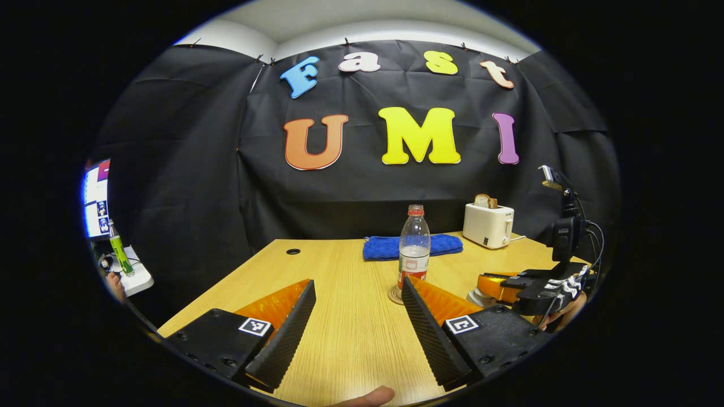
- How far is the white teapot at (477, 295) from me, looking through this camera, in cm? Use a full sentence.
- From the viewpoint of this photo, the white teapot at (477, 295) is 21.8 cm away.
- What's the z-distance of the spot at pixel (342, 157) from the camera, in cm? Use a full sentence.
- The camera sees the spot at pixel (342, 157) at a depth of 69.5 cm.
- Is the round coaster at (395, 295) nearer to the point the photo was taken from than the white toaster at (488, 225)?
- yes
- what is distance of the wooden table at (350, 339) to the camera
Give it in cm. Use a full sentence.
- By my estimate, the wooden table at (350, 339) is 20.0 cm from the camera.
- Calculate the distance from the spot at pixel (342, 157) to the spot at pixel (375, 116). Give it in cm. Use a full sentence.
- The distance of the spot at pixel (342, 157) from the spot at pixel (375, 116) is about 25.1 cm.
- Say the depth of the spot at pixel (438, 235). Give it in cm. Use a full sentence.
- The spot at pixel (438, 235) appears at a camera distance of 62.2 cm.
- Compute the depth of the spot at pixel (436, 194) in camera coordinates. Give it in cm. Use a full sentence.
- By my estimate, the spot at pixel (436, 194) is 68.1 cm from the camera.
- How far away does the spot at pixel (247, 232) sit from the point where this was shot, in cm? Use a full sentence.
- From the viewpoint of this photo, the spot at pixel (247, 232) is 69.1 cm away.
